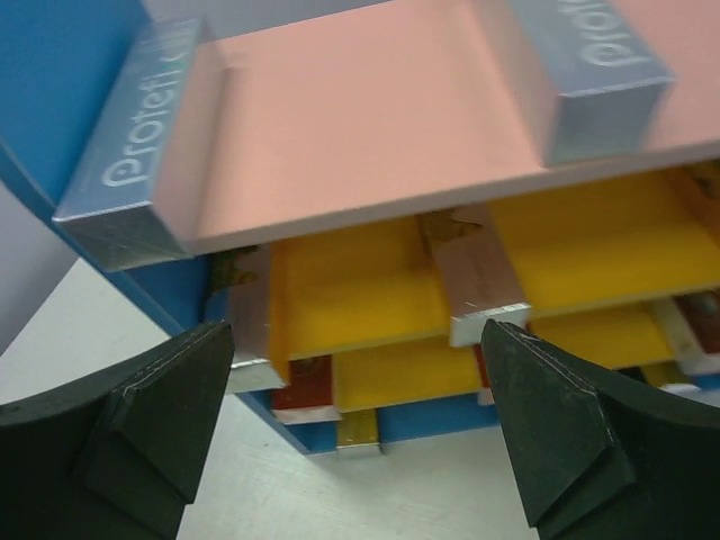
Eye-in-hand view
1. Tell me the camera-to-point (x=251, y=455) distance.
55.1 cm.
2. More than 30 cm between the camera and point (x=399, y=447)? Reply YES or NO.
YES.
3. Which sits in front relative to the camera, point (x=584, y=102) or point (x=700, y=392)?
Point (x=584, y=102).
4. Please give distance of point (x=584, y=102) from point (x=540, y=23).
5.4 cm.
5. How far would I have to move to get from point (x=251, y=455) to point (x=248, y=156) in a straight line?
42.9 cm.
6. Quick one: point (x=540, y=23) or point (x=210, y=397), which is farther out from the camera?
Point (x=540, y=23).
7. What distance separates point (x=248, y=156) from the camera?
24.9 cm.
